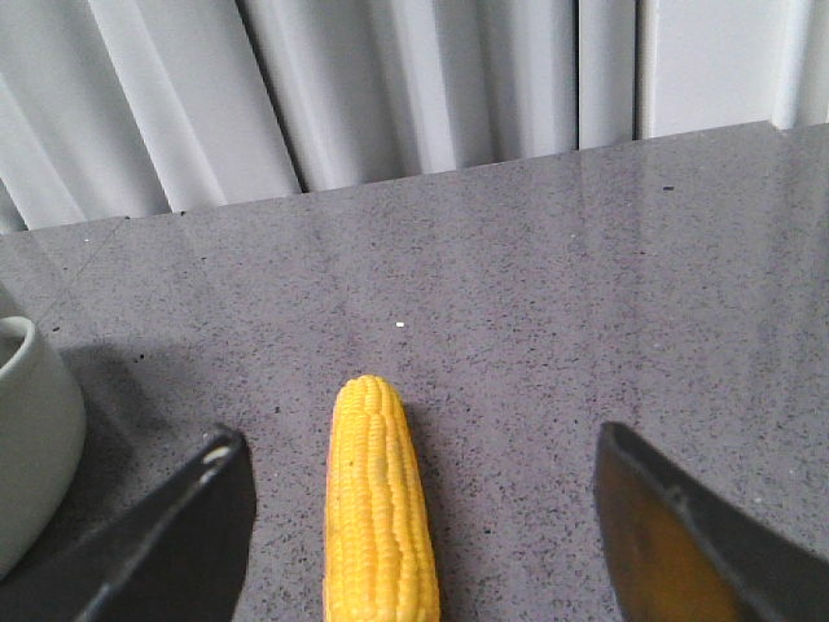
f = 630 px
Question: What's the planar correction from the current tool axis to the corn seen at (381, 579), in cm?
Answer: Left: 1 cm and down: 13 cm.

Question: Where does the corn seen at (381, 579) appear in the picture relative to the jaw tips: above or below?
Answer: Below.

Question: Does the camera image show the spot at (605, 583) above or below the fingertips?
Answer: Below.

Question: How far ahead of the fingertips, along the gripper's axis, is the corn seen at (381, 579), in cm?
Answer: Roughly 11 cm.

